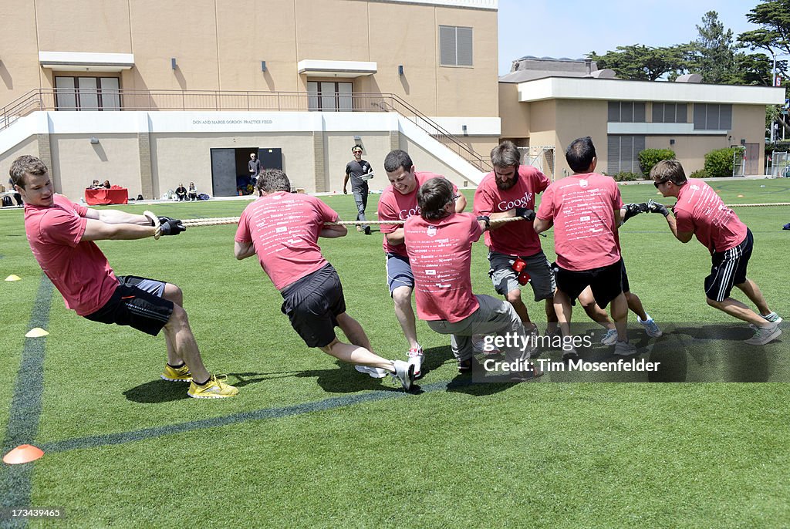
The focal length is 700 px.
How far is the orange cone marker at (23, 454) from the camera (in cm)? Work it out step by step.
Edge pixels: (2, 461), (43, 451)
Physical size across the line of sight ≈ 24.2 cm
Apparent size = √((43 − 2)² + (461 − 451)²) = 42 px
Distance = focal length × physical size / apparent size = 700 × 24.2 / 42 = 403.3 cm
